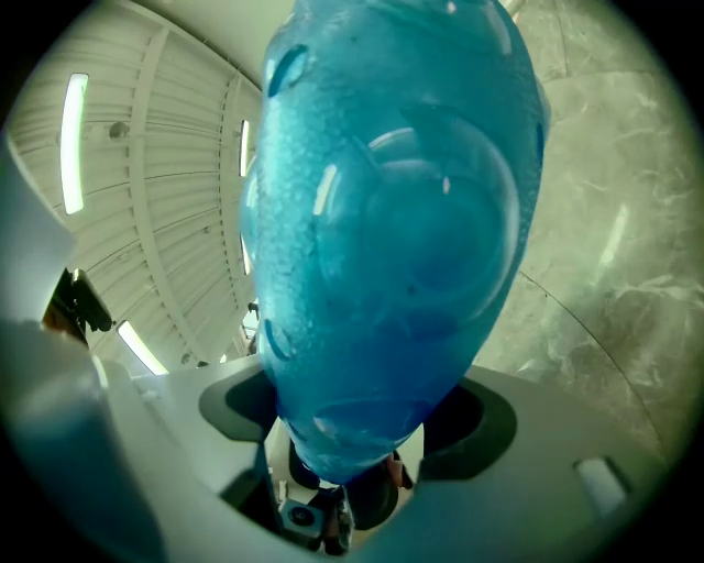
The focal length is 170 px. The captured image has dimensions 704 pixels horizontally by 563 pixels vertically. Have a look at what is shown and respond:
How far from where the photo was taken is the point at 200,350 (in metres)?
2.64

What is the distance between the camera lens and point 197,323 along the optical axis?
2629 mm

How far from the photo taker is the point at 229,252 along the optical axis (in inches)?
137.25

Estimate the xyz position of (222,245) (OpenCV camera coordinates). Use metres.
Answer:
(-2.923, -0.774, 3.256)

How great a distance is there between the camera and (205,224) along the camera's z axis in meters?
2.58

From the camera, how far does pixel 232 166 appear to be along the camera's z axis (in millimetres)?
2741

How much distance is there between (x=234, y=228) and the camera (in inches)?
136.33

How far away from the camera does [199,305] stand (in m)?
2.70

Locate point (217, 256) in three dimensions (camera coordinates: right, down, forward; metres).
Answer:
(-2.967, -0.507, 3.141)

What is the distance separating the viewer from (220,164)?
2395 mm

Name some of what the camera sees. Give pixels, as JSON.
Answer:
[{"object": "bath mat", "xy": [397, 242]}]
